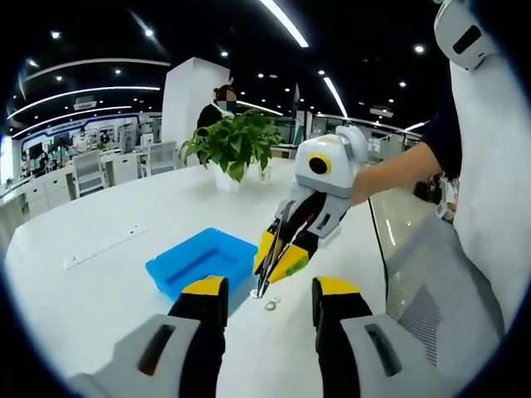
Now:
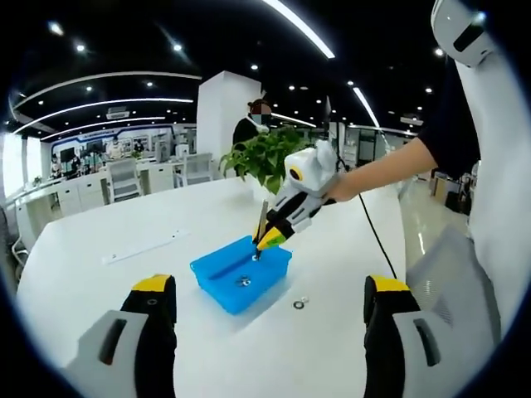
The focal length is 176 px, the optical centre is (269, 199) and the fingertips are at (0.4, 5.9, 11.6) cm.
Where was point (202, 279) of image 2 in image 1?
[159, 280]
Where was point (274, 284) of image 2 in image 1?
[240, 283]
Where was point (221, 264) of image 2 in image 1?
[180, 263]
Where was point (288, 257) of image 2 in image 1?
[253, 252]
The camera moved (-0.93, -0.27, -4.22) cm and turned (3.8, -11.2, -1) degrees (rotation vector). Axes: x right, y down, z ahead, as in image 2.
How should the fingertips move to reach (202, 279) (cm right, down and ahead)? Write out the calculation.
Match in image 1: (159, 280)
Lens distortion: too large to triangulate
Depth by eye: about 25.6 cm
Right of the camera: about -11.2 cm
Down from the camera: about 13.3 cm
From the fingertips = (right, down, depth) - fingertips = (-11.2, 13.3, 25.6) - (0.4, 5.9, 11.6) = (-11.6, 7.4, 14.0) cm
Between the fingers? no
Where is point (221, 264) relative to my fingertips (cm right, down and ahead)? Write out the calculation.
Match in image 1: (180, 263)
Lens distortion: too large to triangulate
Depth by eye: about 34.0 cm
Right of the camera: about -10.1 cm
Down from the camera: about 13.7 cm
From the fingertips = (right, down, depth) - fingertips = (-10.1, 13.7, 34.0) - (0.4, 5.9, 11.6) = (-10.5, 7.8, 22.4) cm
Between the fingers? no
